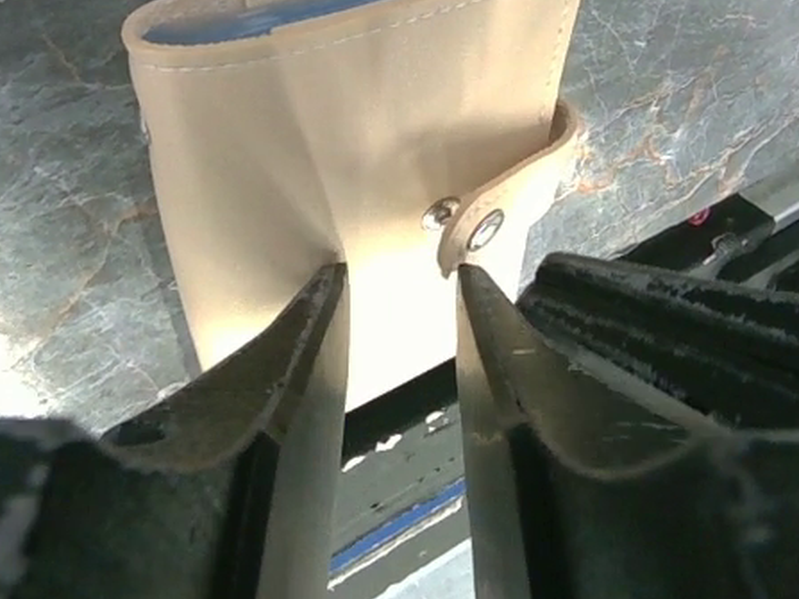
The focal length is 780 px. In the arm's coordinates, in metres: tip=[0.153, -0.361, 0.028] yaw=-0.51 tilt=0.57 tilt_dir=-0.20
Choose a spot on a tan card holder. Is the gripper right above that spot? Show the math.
Tan card holder: pixel (358, 122)
Where the gripper would land: (384, 263)
Error right in the image: about -0.005 m
Error up in the image: about 0.038 m
Image right, in the arm's axes = (cos(yaw), sin(yaw)) = (cos(-0.51), sin(-0.51)) = (0.873, -0.488)
Image up, in the arm's axes = (-sin(yaw), cos(yaw)) = (0.488, 0.873)
Move = error right * image right + error up * image up = -0.005 * (0.873, -0.488) + 0.038 * (0.488, 0.873) = (0.014, 0.036) m
New position = tip + move = (0.153, -0.361) + (0.014, 0.036) = (0.167, -0.325) m
Length of the move = sqrt(0.014^2 + 0.036^2) = 0.039 m
Lined up (within 0.02 m)? 0.039 >= 0.02, so no
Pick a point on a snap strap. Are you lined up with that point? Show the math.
Snap strap: pixel (512, 201)
Where the gripper would land: (384, 263)
Error right in the image: about 0.025 m
Error up in the image: about 0.011 m
Image right, in the arm's axes = (cos(yaw), sin(yaw)) = (cos(-0.51), sin(-0.51)) = (0.873, -0.488)
Image up, in the arm's axes = (-sin(yaw), cos(yaw)) = (0.488, 0.873)
Move = error right * image right + error up * image up = 0.025 * (0.873, -0.488) + 0.011 * (0.488, 0.873) = (0.027, -0.003) m
New position = tip + move = (0.153, -0.361) + (0.027, -0.003) = (0.180, -0.364) m
Length of the move = sqrt(0.027^2 + (-0.003)^2) = 0.027 m
Lined up (within 0.02 m)? 0.027 >= 0.02, so no
